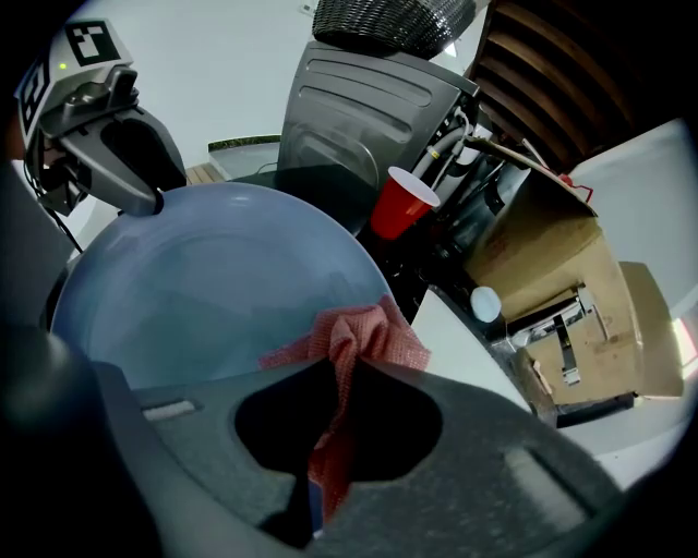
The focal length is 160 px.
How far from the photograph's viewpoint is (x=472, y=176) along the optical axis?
3.639ft

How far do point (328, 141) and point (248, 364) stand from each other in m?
0.57

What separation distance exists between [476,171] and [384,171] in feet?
4.63

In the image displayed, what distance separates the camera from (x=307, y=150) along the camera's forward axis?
0.48m

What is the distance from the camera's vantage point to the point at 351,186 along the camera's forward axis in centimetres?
27.4

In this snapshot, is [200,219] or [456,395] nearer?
[456,395]

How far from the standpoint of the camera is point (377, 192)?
29.9cm

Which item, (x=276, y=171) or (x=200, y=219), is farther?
(x=276, y=171)

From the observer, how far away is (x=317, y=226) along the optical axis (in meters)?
0.14

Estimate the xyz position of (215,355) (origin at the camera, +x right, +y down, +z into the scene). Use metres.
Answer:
(-0.088, 0.054, 0.087)

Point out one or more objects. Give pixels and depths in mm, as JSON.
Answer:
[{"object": "cloth", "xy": [365, 334], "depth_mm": 111}]

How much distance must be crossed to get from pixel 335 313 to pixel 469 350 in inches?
8.03

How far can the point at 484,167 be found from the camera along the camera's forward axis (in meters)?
1.04

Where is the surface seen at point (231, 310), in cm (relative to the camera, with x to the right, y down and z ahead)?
(-8.5, 2.5, 10.7)

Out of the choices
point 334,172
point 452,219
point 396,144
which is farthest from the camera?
point 452,219

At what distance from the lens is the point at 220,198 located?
0.12 metres

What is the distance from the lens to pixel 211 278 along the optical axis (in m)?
0.11

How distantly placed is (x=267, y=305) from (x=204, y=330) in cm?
5.0
